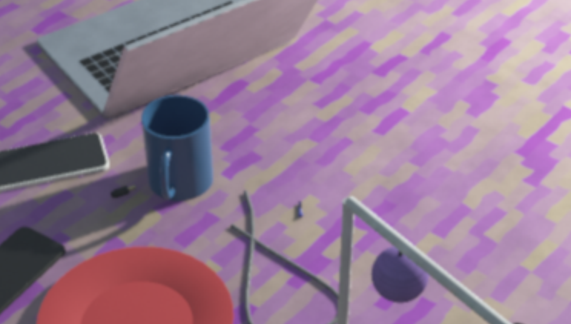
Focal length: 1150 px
[request] Find the distance between the spot at <109, 23> and the camera. Reply in plain English.
[reply] Maybe 1.74 m.
[request] So how far is the mug seen at <178, 157> from the spot at <109, 23>? Reply in plain English.
[reply] It's about 0.40 m.
[request] camera to the mug seen at <178, 157> distance pls
Reply in plain English.
[reply] It's 1.42 m away.
[request] Estimate how far from the lens the phone seen at <46, 162> is. Reply in plain English.
[reply] I'd say 1.52 m.
